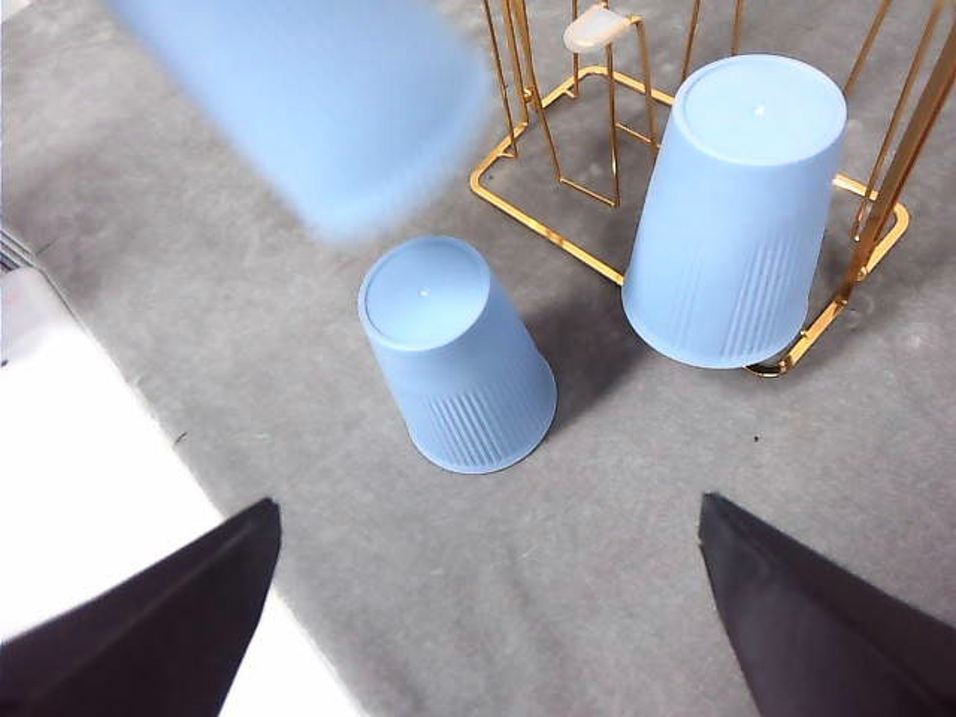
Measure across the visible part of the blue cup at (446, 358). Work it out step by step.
Actual size ≈ 6.3 cm
Edges: (391, 387), (520, 322)
Size in pixels = √((520 − 391)² + (387 − 322)²) = 144 px
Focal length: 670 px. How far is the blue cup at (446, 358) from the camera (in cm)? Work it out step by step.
Distance from the camera = focal length × actual size ÷ size in pixels = 670 × 6.3 ÷ 144 = 29.3 cm
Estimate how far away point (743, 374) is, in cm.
33.9
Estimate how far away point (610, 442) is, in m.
0.336
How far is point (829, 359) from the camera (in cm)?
33.4
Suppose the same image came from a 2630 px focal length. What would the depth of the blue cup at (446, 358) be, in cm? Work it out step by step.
Distance from the camera = focal length × actual size ÷ size in pixels = 2630 × 6.3 ÷ 144 = 115.1 cm
